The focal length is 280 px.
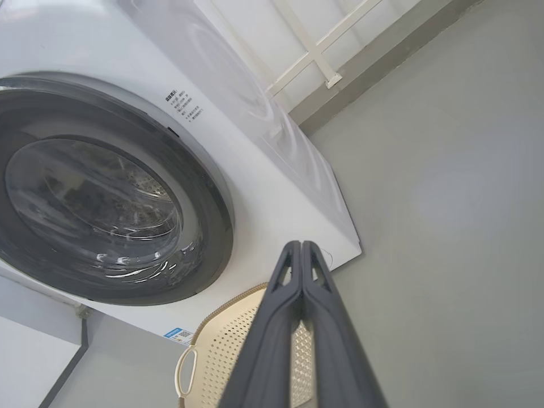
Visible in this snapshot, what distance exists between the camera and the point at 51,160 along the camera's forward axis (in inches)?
17.80

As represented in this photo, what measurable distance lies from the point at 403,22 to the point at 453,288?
1077mm

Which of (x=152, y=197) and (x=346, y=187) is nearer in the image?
(x=152, y=197)

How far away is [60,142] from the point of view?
421mm

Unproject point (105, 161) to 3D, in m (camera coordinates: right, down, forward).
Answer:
(-0.267, -0.068, 0.463)

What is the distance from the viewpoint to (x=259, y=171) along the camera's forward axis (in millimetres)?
452

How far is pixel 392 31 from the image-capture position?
106.4cm

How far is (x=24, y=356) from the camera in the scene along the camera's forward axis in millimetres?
1399

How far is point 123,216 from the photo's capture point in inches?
21.80

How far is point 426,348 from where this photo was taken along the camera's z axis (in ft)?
1.29

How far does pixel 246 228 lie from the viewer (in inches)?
20.67

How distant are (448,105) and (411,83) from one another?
0.836 feet

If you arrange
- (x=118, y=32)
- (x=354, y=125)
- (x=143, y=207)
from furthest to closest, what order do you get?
(x=354, y=125)
(x=143, y=207)
(x=118, y=32)

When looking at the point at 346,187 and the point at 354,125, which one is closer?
the point at 346,187

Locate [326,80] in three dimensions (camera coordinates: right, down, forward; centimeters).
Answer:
(22.0, -49.8, 110.1)

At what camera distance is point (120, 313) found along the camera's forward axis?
0.67 m

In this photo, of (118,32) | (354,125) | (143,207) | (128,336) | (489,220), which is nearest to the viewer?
(118,32)

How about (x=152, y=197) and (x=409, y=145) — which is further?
(x=409, y=145)

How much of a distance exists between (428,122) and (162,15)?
2.152 feet

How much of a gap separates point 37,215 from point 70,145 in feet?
0.64

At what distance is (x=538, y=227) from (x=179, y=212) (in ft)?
1.83

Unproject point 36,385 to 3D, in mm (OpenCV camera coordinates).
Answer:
(-1191, 916, 1425)

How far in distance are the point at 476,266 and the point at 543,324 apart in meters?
0.11
